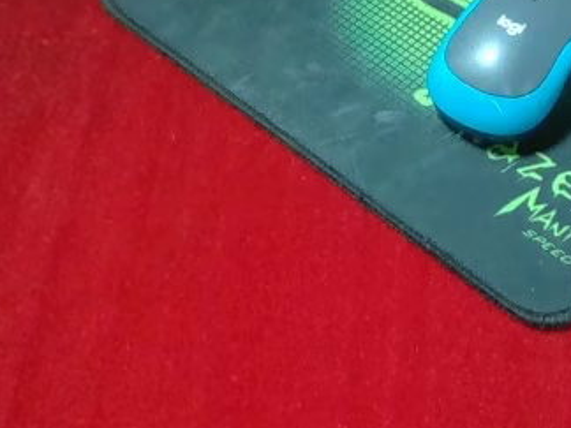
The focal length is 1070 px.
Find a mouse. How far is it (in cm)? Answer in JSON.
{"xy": [501, 69], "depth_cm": 42.0}
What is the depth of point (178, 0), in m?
0.493
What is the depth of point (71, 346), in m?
0.405
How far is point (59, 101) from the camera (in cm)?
47.0
